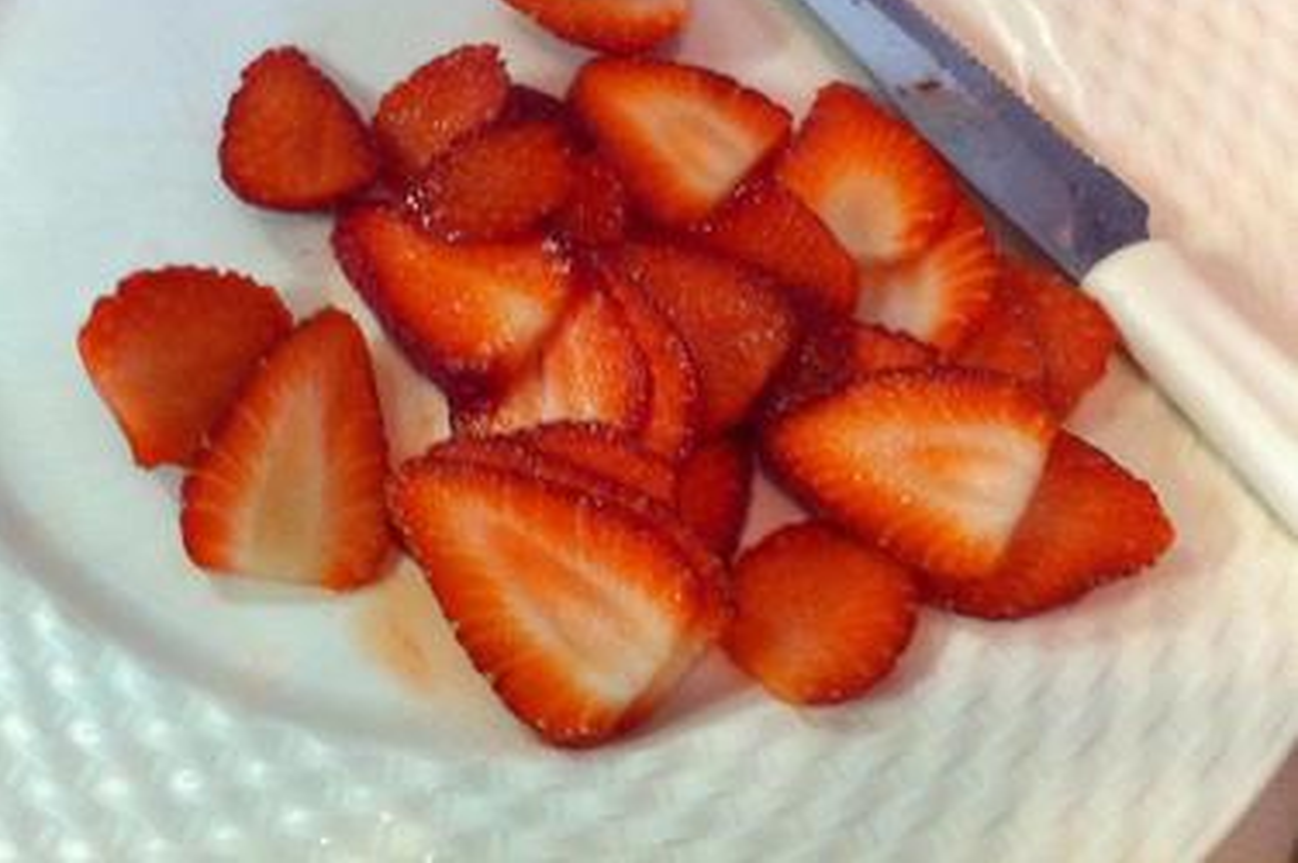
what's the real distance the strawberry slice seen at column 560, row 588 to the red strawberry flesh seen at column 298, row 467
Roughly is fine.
Somewhere around 36 mm.
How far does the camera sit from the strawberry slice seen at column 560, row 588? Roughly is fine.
The camera is 325 mm from the strawberry slice seen at column 560, row 588.
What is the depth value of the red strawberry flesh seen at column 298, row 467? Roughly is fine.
It's 340 mm away.
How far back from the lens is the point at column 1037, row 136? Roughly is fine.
Approximately 370 mm.
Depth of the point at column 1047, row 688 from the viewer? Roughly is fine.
The point at column 1047, row 688 sits about 332 mm away.
